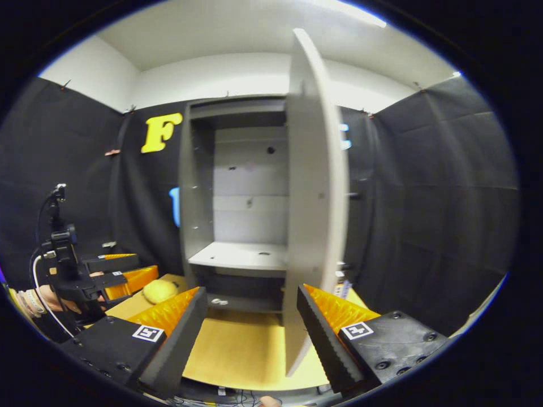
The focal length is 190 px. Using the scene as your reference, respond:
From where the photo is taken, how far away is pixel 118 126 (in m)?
0.825

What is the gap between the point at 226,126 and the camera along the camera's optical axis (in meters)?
0.712

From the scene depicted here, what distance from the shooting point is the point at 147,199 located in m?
0.867

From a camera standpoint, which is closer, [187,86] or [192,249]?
[192,249]

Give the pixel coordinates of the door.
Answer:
(309,198)

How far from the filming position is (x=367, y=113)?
41.39 inches

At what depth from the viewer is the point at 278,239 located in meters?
0.745

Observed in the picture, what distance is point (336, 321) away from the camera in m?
0.076

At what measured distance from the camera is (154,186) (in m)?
0.879

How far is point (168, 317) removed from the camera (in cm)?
7.5

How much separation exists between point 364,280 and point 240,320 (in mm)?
884

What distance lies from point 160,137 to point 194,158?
0.585 m

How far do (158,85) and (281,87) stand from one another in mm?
998

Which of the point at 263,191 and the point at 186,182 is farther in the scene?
the point at 263,191

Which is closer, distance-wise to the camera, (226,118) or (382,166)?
(226,118)

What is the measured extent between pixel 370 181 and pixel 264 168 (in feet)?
2.404

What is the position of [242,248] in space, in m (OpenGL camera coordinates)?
(-0.107, -0.191, -0.652)

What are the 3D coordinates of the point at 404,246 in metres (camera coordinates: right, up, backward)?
(0.800, -0.274, -0.841)
